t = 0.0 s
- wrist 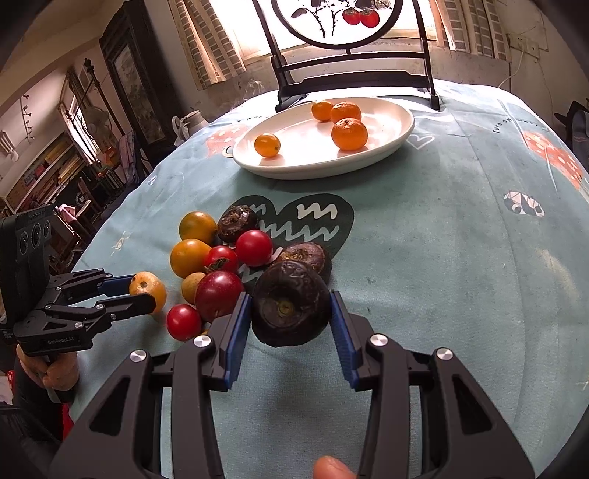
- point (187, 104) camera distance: 132.2cm.
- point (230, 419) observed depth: 10.7cm.
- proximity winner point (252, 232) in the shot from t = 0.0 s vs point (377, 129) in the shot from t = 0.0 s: Point (252, 232) in the shot from t = 0.0 s.
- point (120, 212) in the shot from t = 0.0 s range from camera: 37.7cm.
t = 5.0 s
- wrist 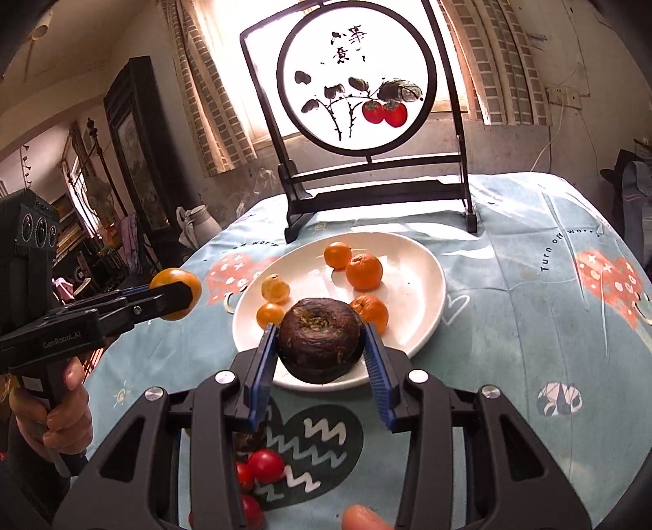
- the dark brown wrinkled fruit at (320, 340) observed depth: 10.3cm.
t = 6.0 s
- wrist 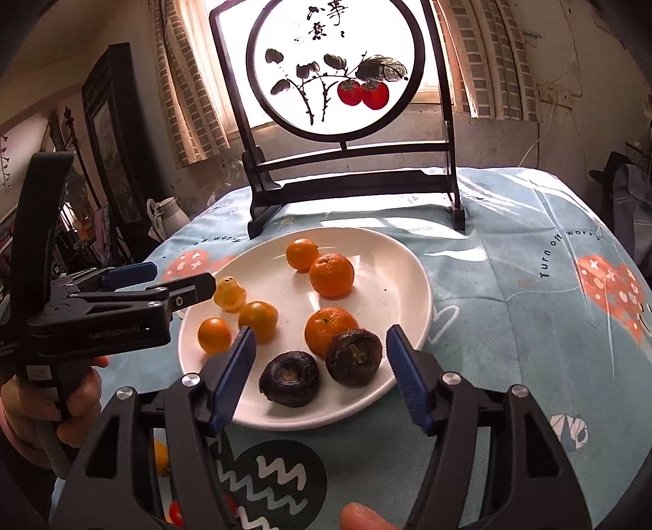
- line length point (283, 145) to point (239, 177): 24.4cm.
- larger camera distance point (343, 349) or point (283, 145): Point (283, 145).
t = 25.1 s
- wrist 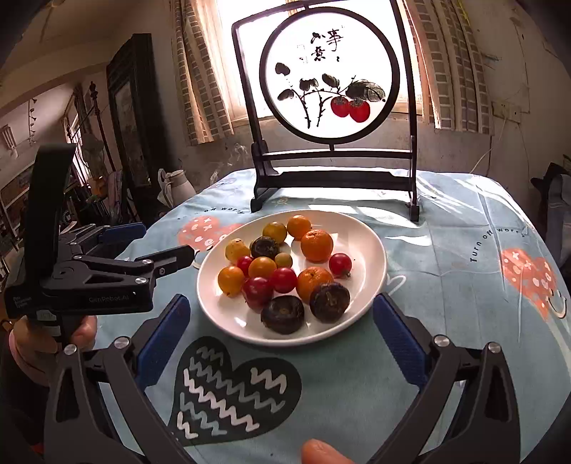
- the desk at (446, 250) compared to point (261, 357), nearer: Point (261, 357).
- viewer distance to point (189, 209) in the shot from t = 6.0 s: 140.0cm.
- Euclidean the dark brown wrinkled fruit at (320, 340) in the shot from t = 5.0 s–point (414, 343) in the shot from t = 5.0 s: 12.7cm.
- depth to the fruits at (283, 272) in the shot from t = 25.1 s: 24.0cm.
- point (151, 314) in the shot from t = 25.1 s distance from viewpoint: 27.3cm.
